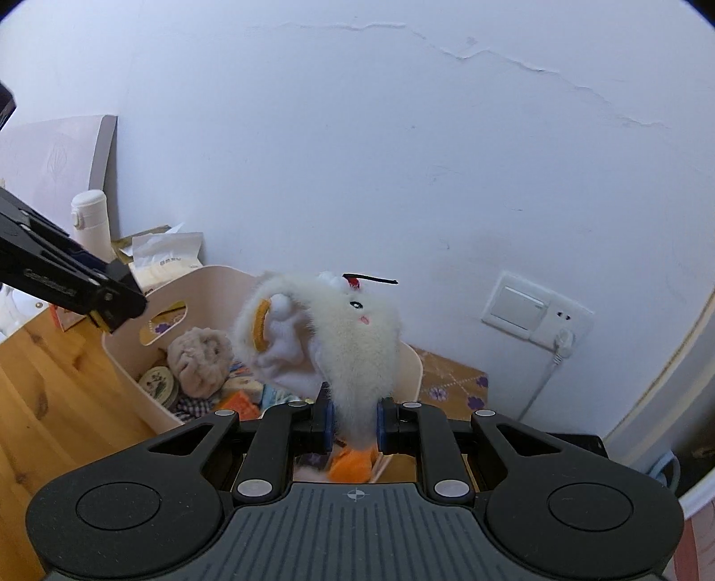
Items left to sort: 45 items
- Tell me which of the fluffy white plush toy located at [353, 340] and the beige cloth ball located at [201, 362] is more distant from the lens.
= beige cloth ball
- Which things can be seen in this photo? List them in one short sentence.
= There is a black gripper, a fluffy white toy, a bin of mixed items, a wooden surface, a white bottle, a wall switch and a plugged-in socket, and part of another black arm at the left.
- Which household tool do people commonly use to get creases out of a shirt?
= An iron
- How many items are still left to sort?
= 45 items
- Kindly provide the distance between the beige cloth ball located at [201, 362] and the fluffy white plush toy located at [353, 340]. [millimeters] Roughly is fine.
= 242
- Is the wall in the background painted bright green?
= No, it's whitish.
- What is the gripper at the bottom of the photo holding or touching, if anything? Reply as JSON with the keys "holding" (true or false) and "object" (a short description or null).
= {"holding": true, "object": "fluffy white plush toy"}
